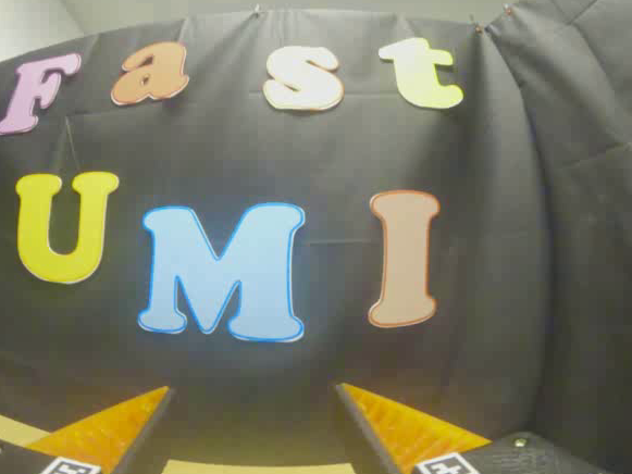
Question: Find the distance between the surface at (290, 144) and the camera.
A: 68 cm
B: 46 cm
Answer: A: 68 cm

Question: i need the depth for the surface at (369, 313)
A: 7 cm
B: 14 cm
C: 30 cm
D: 61 cm
Answer: D: 61 cm

Question: What's the range from the camera to the surface at (466, 253)?
A: 121 cm
B: 66 cm
Answer: B: 66 cm

Question: Out of the surface at (210, 294) and the surface at (329, 85), which one is the farther away?
A: the surface at (210, 294)
B: the surface at (329, 85)
Answer: B: the surface at (329, 85)

Question: Can you tell how far the surface at (445, 216) is from the camera?
A: 67 cm
B: 43 cm
C: 105 cm
D: 28 cm
Answer: A: 67 cm

Question: What's the distance from my viewpoint to the surface at (133, 188)?
A: 128 cm
B: 66 cm
Answer: B: 66 cm

Question: For the log: distance between the surface at (290, 144) and the surface at (329, 85)?
A: 14 cm
B: 20 cm
Answer: B: 20 cm

